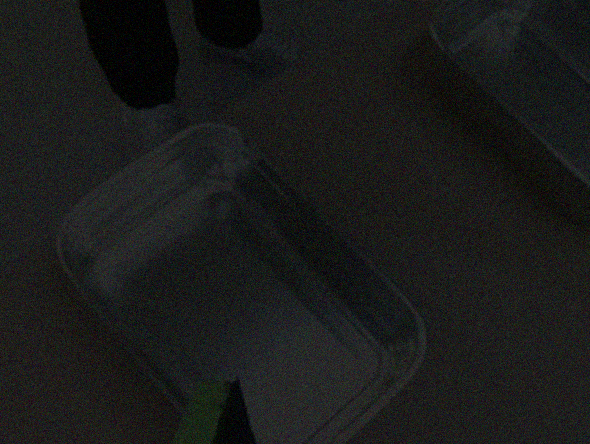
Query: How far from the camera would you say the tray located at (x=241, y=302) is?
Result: It's 18.3 inches away.
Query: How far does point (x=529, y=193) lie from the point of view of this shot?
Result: I'd estimate 20.2 inches.
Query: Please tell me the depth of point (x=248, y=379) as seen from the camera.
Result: 17.6 inches from the camera.
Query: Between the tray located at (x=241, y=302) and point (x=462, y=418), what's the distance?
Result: Around 5.7 inches, point to point.
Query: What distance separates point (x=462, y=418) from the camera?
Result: About 17.6 inches from the camera.
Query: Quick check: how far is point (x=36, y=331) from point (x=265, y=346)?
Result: Just about 5.3 inches.
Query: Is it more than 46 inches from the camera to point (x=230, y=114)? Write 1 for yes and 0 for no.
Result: 0
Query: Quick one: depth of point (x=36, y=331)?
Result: 17.7 inches or so.
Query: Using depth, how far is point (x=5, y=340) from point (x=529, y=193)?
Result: Roughly 13.6 inches.
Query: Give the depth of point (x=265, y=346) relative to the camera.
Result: I'd estimate 18.0 inches.
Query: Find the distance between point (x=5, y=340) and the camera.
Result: Around 17.5 inches.
